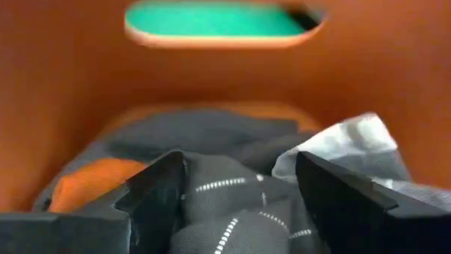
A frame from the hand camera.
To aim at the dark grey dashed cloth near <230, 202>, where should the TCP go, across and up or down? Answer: left by 0.6 centimetres; down by 0.2 centimetres
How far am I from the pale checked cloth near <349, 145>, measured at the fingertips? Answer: around 4.8 centimetres
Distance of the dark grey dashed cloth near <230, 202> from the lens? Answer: around 8.7 centimetres
